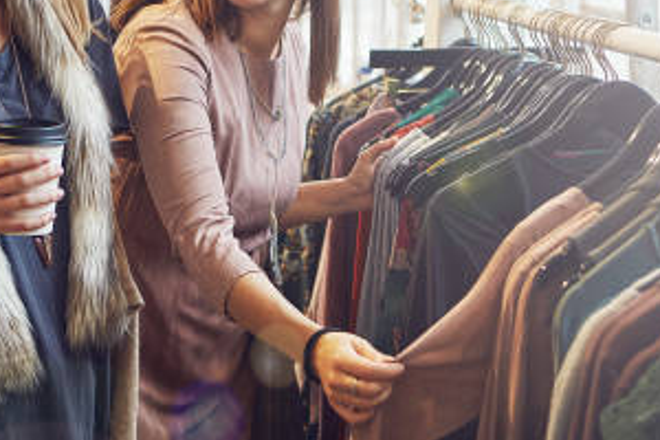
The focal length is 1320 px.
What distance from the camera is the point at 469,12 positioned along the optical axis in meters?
2.17

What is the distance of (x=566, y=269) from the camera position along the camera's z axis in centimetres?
131

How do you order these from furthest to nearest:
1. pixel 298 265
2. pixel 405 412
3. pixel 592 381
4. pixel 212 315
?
pixel 298 265 > pixel 212 315 > pixel 405 412 > pixel 592 381

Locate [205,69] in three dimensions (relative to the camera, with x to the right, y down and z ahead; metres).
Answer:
(-0.17, -0.21, 1.85)

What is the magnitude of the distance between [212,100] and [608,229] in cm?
72

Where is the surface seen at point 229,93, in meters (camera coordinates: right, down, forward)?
(-0.14, -0.18, 1.90)

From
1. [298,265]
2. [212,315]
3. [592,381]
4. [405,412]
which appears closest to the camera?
[592,381]

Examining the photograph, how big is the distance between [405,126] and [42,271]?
59cm

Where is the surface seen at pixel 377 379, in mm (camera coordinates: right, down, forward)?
(52, 176, 1460)

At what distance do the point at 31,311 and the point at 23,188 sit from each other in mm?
213

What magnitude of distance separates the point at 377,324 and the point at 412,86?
52cm

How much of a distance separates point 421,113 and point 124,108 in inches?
17.3

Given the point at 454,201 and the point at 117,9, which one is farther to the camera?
the point at 117,9

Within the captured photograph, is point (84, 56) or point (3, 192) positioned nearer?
point (3, 192)

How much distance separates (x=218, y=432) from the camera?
1.97 m

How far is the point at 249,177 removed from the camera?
193 centimetres

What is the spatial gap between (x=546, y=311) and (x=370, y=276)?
45 centimetres

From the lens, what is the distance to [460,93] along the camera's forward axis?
1.93 m

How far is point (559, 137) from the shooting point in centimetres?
161

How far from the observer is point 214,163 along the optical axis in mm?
1759

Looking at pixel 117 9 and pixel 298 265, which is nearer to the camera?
pixel 117 9

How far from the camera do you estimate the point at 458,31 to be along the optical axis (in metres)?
2.29

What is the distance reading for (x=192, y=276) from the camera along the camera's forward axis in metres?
1.77
